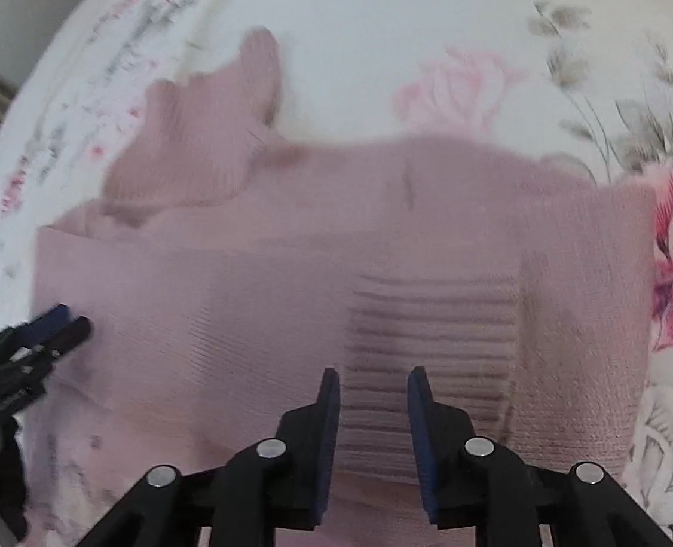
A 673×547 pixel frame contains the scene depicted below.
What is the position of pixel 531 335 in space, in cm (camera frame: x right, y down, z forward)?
(7.6, 2.4, 12.8)

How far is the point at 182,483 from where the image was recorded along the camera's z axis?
0.067 meters

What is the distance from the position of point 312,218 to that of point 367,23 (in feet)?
0.554

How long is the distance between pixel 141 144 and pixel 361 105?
0.641 feet

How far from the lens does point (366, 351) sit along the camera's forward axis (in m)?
0.153

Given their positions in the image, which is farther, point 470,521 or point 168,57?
point 168,57

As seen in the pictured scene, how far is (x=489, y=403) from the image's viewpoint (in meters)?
0.126

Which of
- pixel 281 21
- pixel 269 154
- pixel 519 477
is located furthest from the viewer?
pixel 281 21

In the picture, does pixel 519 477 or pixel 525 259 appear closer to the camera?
pixel 519 477

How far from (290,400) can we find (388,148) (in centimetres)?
13.6

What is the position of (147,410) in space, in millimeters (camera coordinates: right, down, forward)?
(-124, 87, 204)

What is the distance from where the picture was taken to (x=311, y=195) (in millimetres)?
198

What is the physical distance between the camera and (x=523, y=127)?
0.527 ft

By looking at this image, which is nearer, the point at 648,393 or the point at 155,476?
the point at 155,476

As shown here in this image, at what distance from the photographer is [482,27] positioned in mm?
185

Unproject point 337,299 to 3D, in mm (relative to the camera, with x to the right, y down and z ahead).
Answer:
(1, 12, 165)

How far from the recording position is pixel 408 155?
0.582 feet

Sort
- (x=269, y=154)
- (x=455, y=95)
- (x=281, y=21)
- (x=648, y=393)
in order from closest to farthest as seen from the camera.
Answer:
(x=648, y=393)
(x=455, y=95)
(x=269, y=154)
(x=281, y=21)

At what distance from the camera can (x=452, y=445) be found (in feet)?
0.258

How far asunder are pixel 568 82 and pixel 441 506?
0.683ft

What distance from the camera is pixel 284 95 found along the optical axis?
23.9 centimetres

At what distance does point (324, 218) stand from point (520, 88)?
5.16 inches

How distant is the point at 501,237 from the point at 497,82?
9.8 cm
